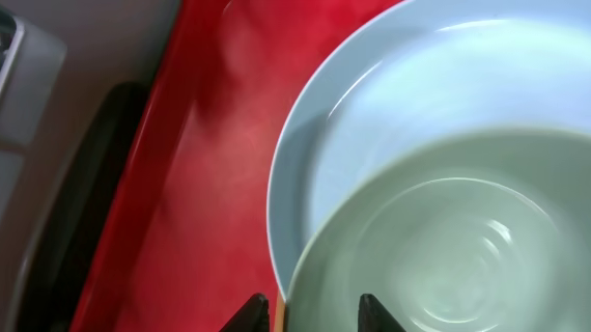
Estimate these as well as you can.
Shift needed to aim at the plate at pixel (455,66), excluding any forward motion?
2.4 inches to the right and 2.3 inches up in the gripper's own frame.

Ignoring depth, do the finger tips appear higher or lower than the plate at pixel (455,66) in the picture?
The finger tips are lower in the picture.

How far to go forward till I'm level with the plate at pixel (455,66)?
3.2 inches.

